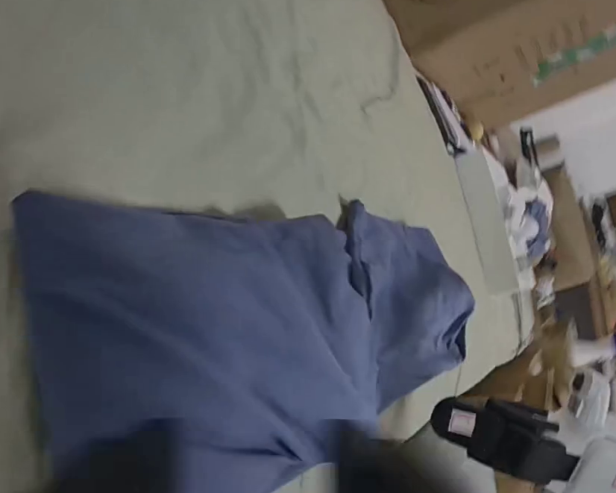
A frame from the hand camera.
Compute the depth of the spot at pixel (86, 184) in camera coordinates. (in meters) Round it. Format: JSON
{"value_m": 0.19}
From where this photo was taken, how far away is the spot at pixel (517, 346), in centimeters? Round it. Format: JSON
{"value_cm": 88}
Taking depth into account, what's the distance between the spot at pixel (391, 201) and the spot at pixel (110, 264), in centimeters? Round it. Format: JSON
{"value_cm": 37}
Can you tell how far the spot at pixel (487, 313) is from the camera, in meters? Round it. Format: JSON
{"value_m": 0.71}
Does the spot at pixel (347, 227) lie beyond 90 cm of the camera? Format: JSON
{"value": false}
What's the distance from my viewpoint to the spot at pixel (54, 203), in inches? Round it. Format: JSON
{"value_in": 7}
